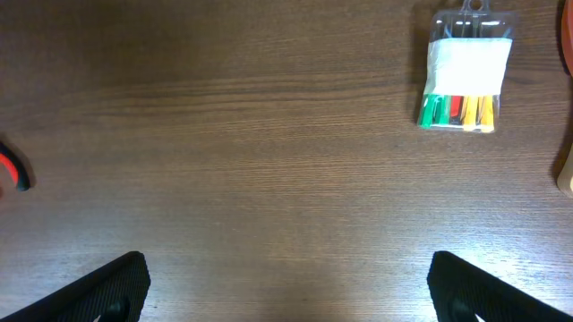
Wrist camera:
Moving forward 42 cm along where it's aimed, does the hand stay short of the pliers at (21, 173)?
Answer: no
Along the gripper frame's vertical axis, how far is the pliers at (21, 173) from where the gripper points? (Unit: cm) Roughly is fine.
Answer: It's 10 cm down.
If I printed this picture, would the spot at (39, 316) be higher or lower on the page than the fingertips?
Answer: In the picture, the spot at (39, 316) appears lower than the fingertips.
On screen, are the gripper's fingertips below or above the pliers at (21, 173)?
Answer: In the frame, the gripper's fingertips are below the pliers at (21, 173).
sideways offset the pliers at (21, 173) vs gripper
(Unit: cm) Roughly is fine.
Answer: Should be 35 cm left.
